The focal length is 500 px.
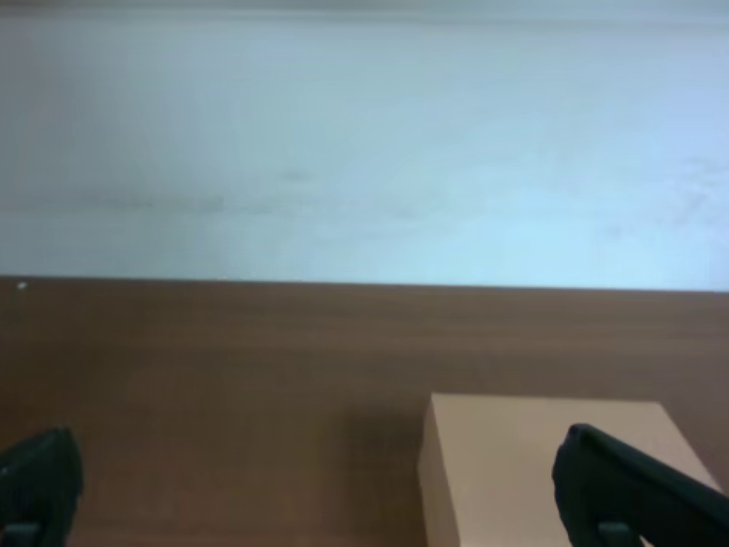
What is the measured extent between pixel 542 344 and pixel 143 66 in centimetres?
61.3

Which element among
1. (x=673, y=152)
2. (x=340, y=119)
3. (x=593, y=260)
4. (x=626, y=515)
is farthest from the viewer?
(x=593, y=260)

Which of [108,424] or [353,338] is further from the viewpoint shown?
[353,338]

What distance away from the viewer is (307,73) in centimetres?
59.6

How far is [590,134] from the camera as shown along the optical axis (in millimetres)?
653

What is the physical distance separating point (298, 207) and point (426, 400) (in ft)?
1.027

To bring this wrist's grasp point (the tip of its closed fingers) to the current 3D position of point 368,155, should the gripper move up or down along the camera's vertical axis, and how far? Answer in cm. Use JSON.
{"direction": "up", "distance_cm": 18.9}

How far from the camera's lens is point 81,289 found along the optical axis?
70.4 cm

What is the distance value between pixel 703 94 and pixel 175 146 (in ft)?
2.188

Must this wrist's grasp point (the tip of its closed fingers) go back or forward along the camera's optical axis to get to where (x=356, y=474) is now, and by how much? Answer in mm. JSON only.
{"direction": "forward", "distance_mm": 382}

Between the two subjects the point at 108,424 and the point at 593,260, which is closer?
the point at 108,424

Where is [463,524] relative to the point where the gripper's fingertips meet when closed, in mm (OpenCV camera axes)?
(74, 134, 239)

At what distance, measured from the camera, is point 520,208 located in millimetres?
706

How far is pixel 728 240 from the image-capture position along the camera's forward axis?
748 mm

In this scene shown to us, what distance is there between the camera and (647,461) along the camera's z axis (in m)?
0.079

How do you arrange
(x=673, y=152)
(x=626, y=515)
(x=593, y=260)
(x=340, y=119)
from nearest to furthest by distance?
(x=626, y=515)
(x=340, y=119)
(x=673, y=152)
(x=593, y=260)

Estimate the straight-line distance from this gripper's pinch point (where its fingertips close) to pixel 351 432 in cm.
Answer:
44.4

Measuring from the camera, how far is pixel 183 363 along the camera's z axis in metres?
0.588

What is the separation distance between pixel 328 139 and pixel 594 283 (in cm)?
46.1

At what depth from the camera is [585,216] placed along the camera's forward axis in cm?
71.6

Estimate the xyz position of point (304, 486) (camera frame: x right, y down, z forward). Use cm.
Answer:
(-5.7, 20.2, 46.1)

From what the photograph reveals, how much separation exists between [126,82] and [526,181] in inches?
20.98

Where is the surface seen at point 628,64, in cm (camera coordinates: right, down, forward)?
(31.3, -24.9, 60.9)

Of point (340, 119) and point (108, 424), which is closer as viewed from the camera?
point (108, 424)

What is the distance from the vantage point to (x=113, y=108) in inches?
23.79

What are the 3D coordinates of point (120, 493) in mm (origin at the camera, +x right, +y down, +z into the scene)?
(-227, 205, 440)

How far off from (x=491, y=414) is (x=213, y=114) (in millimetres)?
479
